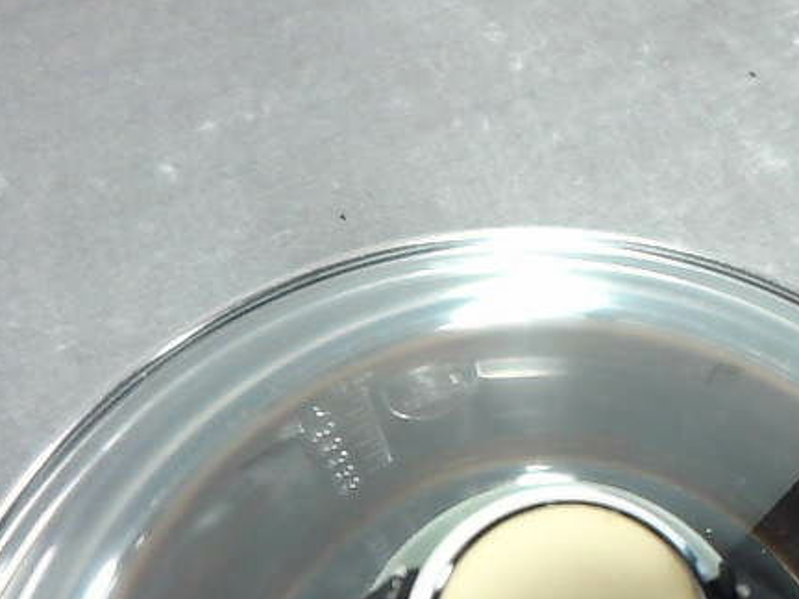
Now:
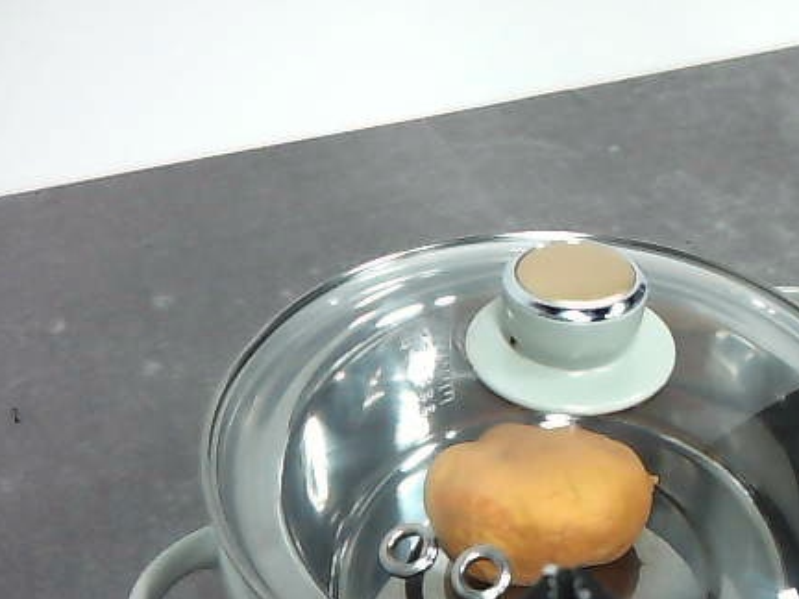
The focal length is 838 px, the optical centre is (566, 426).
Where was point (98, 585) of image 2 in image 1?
out of view
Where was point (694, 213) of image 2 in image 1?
[765, 19]
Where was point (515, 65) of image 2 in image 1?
out of view
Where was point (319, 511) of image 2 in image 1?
out of view
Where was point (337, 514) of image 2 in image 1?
out of view
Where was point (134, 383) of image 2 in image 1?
out of view
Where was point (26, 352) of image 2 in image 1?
out of view
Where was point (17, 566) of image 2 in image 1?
out of view
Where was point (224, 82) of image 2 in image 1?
out of view
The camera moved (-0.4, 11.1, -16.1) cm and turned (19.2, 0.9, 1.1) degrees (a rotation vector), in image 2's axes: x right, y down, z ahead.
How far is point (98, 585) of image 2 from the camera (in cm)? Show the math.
In image 1: out of view, so can't triangulate
Depth ≈ 40.4 cm
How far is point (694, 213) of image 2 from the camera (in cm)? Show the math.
In image 1: (765, 19)
Lens distortion: small
Corrected for the turn = (765, 19) rotated by (-19.2, -0.9, -1.1) degrees = (728, 325)
Disparity in y = 325 - 213 = 112 px
Pixels from centre = 325 - 426 = -101 px
Depth = (focal length * move down - pixels from centre * move ahead) / disparity = (838 * 11.1 - (-101) * (-16.1)) / 112 = (9301.8 - 1626.1) / 112 = 7675.7 / 112 = 68.5 cm
